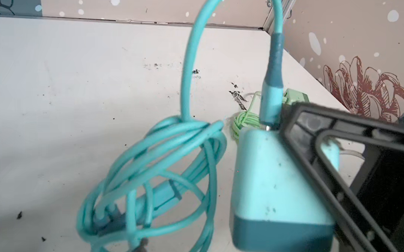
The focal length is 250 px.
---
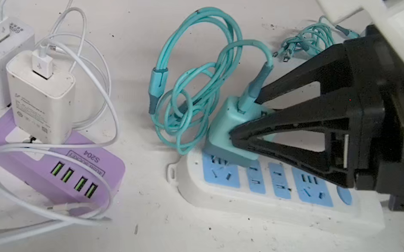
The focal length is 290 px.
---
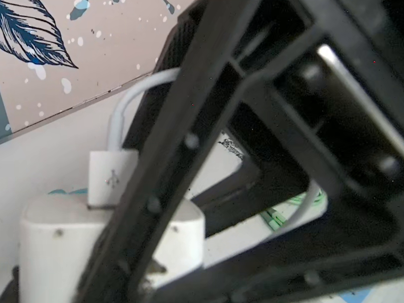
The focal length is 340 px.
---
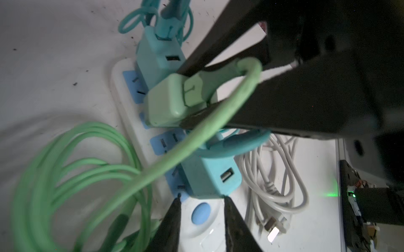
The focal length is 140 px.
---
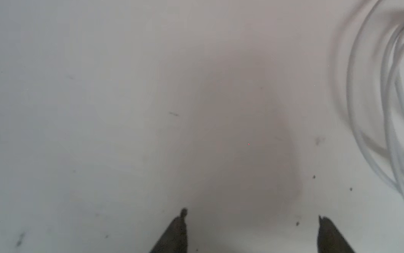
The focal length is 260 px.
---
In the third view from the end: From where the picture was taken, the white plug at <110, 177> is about 8.5 centimeters away.
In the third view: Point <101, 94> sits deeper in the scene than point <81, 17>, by 9.8 centimeters.
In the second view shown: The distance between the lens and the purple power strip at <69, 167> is 20.8 centimeters.
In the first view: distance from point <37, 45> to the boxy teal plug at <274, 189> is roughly 39.1 centimeters
